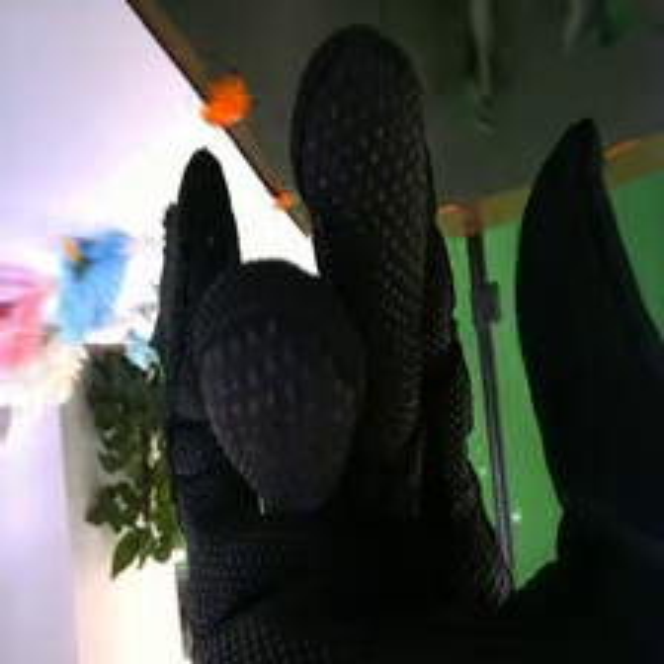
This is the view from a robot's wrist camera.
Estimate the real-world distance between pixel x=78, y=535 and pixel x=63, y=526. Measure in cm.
Around 10.7 centimetres, point to point.

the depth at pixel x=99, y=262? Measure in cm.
The depth is 18.9 centimetres.

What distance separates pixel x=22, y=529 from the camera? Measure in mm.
2588 millimetres or so.

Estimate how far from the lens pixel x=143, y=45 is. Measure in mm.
It's 107 millimetres away.

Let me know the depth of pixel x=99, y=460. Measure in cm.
It's roughly 280.7 centimetres from the lens.

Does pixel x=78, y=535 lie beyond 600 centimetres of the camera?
No

